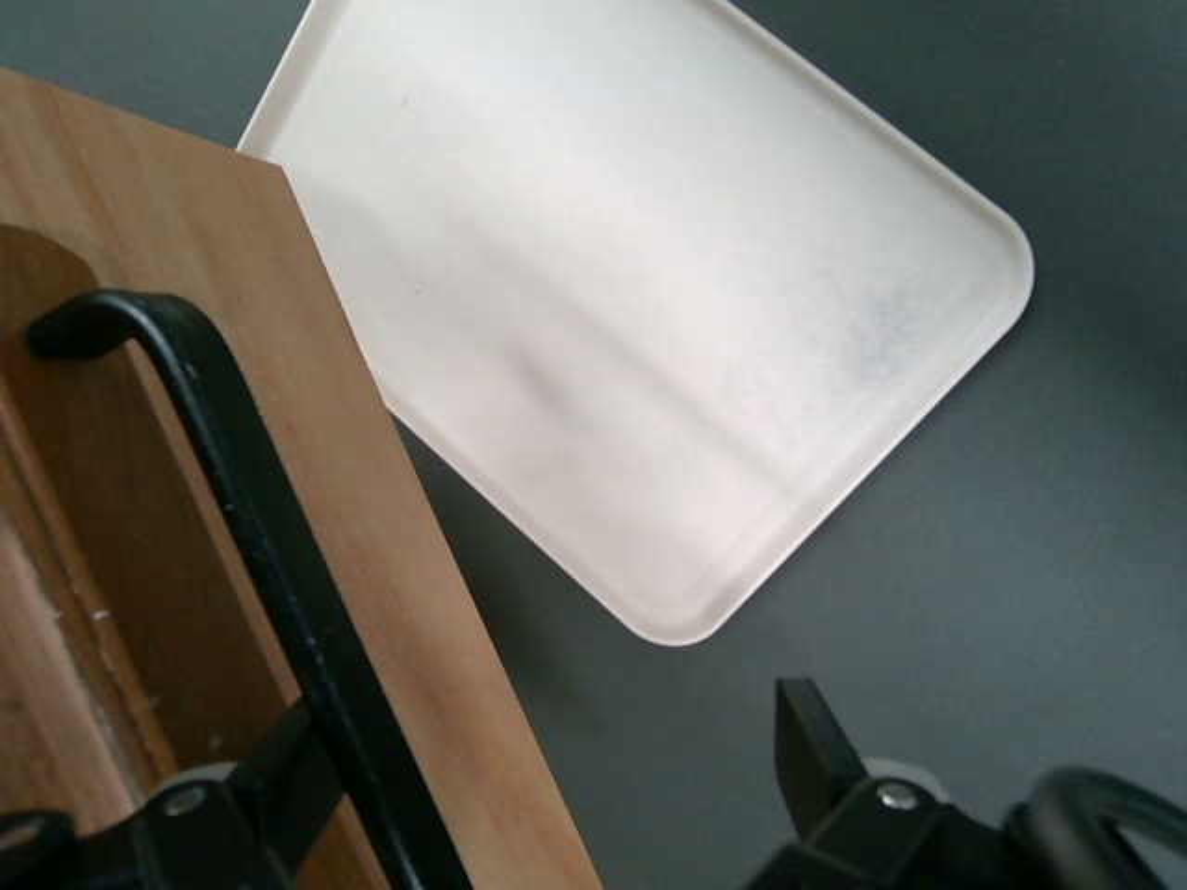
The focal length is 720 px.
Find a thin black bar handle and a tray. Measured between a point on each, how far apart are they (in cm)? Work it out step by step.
Thin black bar handle: at (188, 351), depth ≈ 12.4 cm
Tray: at (657, 286), depth ≈ 36.3 cm
Difference in the image plane ≈ 12.0 cm
Depth difference = 36.3 − 12.4 = 23.9 cm
Distance = √(difference in the image plane² + depth difference²) = √(12.0² + 23.9²) = 26.7 cm
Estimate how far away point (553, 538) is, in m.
0.40
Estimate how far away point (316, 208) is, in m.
0.41
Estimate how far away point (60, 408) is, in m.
0.14
